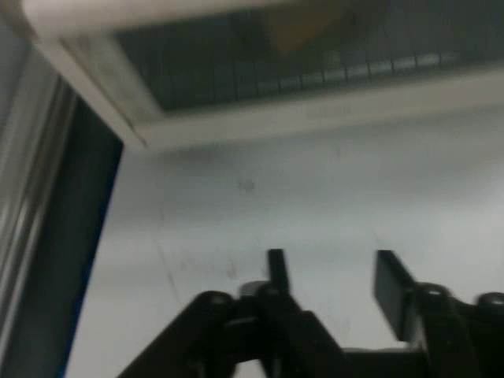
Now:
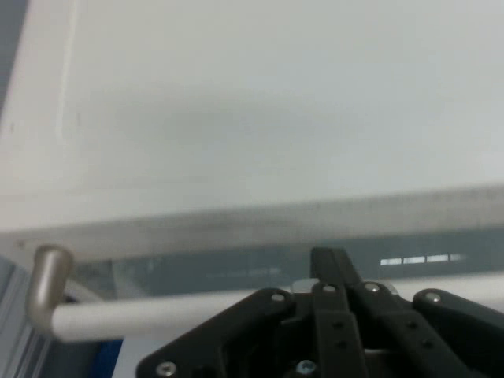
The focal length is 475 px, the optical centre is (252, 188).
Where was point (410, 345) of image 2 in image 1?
on the gripper
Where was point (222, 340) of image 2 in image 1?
on the gripper
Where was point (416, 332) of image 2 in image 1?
on the gripper
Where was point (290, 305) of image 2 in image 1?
on the gripper
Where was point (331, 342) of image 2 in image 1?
on the gripper
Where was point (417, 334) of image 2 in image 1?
on the gripper
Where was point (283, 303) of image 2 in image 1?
on the gripper
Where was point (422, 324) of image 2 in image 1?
on the gripper
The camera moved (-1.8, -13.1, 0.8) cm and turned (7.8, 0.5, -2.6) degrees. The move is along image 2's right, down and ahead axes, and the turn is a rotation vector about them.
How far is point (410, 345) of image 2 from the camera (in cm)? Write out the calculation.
Match in image 1: it moves with the camera, so can't triangulate
Depth by eye: about 10.2 cm
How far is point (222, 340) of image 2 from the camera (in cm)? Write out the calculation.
Match in image 1: it moves with the camera, so can't triangulate
Depth by eye: about 11.0 cm
